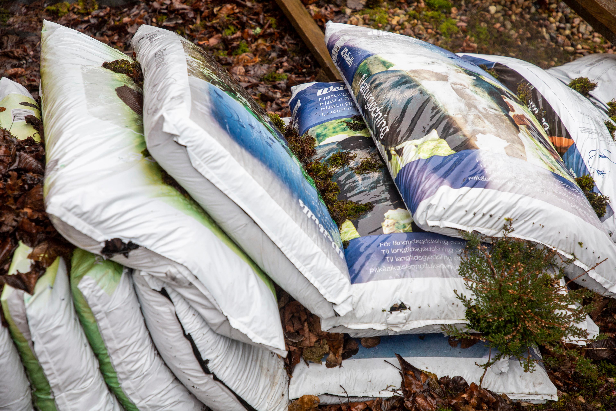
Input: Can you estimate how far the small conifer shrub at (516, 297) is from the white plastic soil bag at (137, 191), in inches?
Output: 25.3 inches
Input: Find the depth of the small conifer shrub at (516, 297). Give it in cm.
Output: 74.8 centimeters
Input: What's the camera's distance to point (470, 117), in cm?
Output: 89.0 centimeters
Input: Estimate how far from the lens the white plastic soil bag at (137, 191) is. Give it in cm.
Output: 62.7 centimeters
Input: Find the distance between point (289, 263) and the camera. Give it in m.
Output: 0.734 meters
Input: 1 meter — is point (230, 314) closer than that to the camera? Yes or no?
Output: Yes
